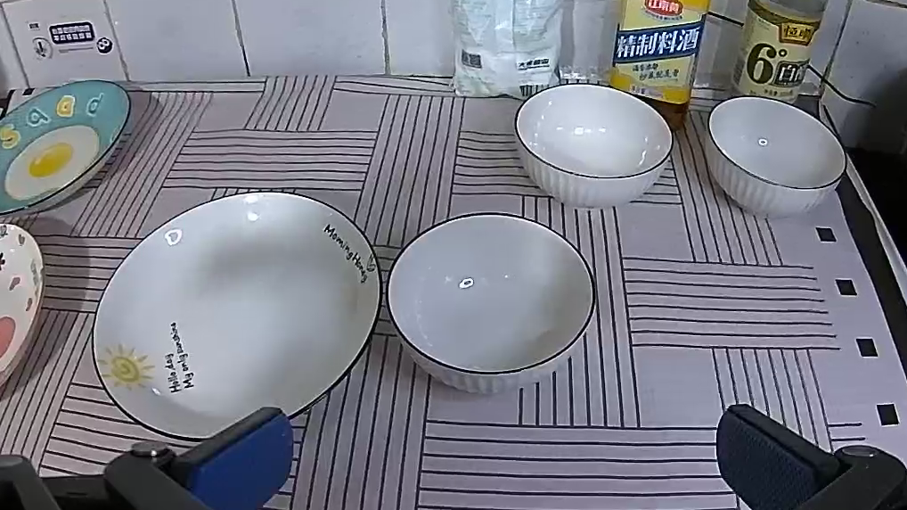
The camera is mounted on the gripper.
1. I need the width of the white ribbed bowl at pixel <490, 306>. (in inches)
4.6 inches
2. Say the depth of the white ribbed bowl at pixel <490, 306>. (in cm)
42.0 centimetres
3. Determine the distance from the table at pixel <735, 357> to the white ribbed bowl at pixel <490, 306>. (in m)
0.167 metres
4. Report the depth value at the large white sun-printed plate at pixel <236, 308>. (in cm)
42.4 centimetres
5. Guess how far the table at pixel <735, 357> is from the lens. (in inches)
16.6 inches
